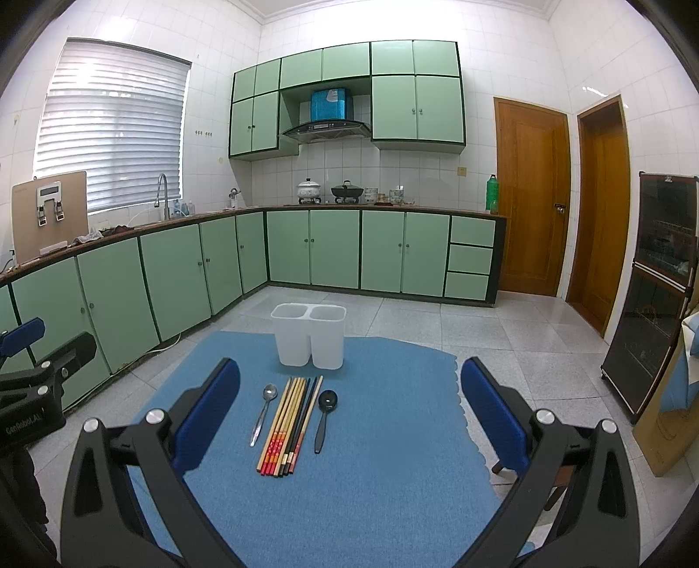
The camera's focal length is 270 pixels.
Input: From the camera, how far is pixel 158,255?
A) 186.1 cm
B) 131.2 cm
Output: B
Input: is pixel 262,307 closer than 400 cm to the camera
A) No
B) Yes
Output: B
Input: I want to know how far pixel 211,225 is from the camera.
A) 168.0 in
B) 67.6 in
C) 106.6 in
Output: B
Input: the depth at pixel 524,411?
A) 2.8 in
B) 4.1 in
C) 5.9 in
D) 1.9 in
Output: A
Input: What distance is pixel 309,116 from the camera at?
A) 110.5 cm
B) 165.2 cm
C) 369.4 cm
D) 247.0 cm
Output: D
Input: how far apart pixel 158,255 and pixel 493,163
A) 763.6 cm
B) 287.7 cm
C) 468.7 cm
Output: B
